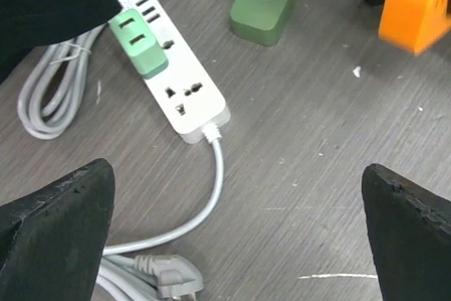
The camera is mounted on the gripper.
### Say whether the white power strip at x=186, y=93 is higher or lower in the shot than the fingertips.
higher

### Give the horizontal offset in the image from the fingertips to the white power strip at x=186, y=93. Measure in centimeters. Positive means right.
-4.6

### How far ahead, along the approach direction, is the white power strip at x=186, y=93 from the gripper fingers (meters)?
0.170

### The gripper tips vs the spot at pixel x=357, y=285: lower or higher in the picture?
higher

